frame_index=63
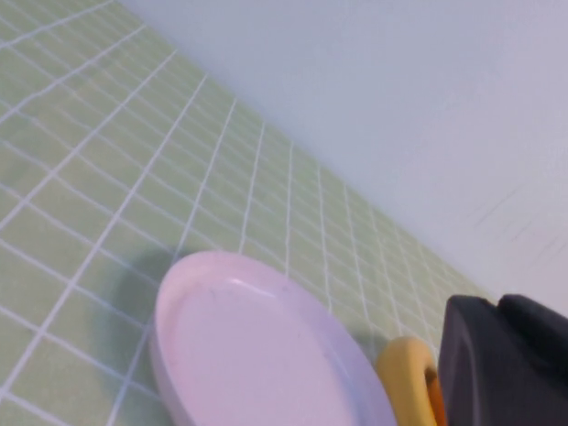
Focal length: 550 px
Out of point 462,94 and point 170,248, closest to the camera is point 170,248.
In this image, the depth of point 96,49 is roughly 555mm.
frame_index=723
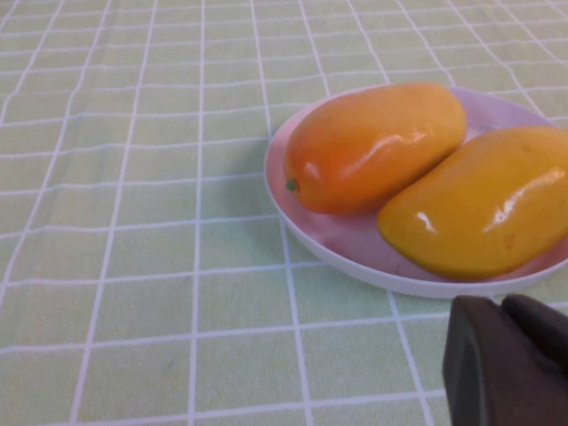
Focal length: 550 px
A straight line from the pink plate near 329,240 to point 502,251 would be 89mm long.
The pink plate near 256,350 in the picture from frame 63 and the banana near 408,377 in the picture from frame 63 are 115mm apart.
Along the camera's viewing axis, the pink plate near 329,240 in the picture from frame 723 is 299mm out.
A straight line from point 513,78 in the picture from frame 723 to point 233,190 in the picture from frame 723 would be 243mm long.
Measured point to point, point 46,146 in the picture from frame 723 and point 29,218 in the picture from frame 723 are 74mm apart.
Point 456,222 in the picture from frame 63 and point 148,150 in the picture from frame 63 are 506mm apart.
